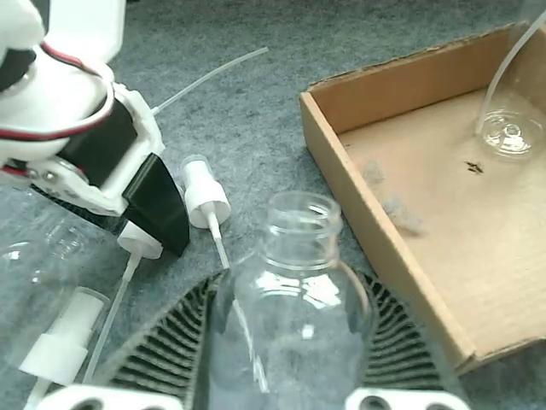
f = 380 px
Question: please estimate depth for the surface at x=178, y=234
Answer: about 0.197 m

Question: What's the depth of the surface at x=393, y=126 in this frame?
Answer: about 0.247 m

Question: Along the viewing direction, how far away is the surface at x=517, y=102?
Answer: about 0.250 m

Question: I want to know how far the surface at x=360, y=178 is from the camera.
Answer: about 0.175 m

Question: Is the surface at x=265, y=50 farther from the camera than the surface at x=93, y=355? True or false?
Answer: true

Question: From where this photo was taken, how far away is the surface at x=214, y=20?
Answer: about 0.343 m

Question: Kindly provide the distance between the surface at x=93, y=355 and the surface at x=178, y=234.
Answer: about 0.068 m

